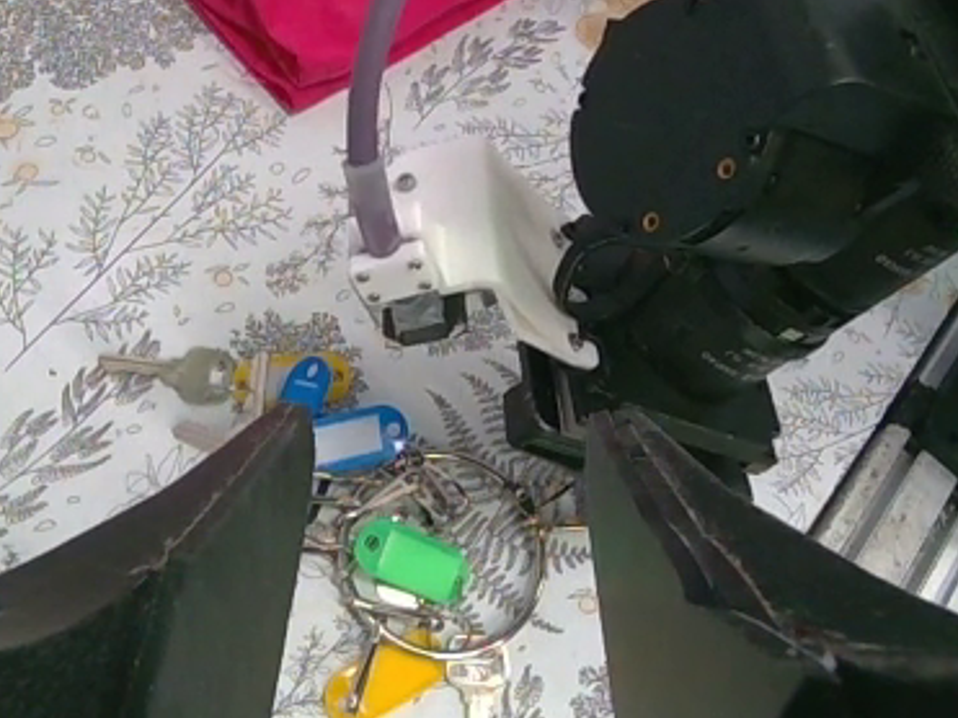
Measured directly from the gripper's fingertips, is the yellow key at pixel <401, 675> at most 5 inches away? No
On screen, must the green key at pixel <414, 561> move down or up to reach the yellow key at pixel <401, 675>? Down
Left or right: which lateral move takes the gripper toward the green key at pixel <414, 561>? Left
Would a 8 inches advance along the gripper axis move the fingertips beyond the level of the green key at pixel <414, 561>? Yes
